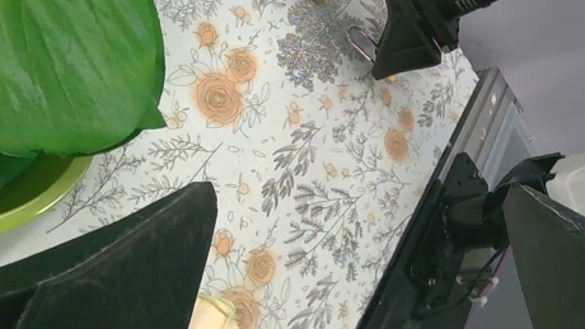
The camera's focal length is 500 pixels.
Still short of the green bowl at [54, 175] after the jaws advance 4 cm straight ahead? -> Yes.
Which side of the fingers is the green bowl at [54, 175] on, and how far over? Measure in cm. -> 15.1 to the left
